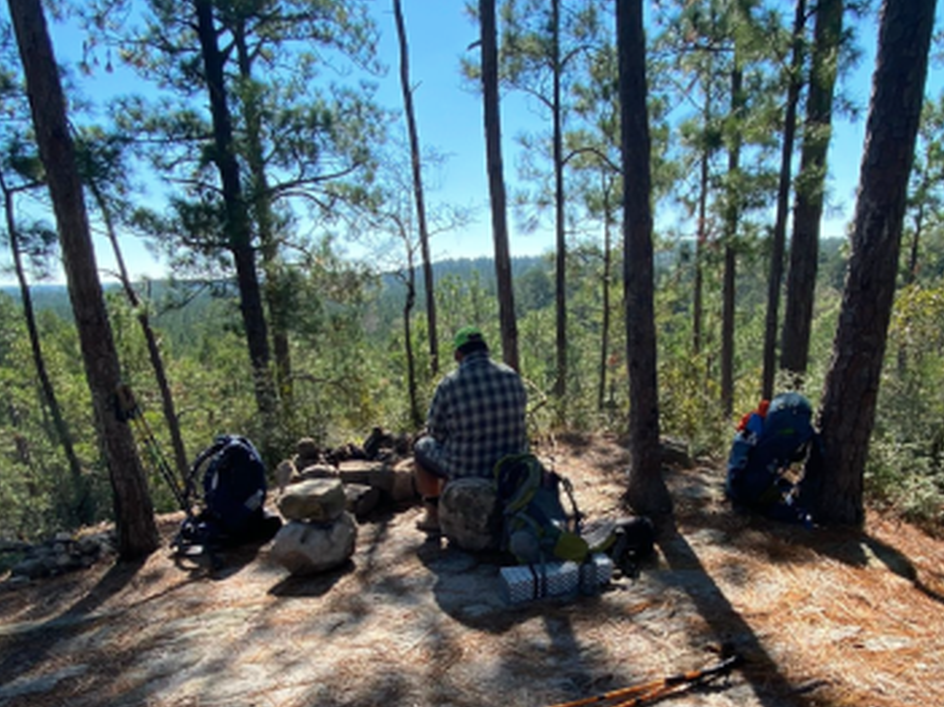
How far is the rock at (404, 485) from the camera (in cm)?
509.8
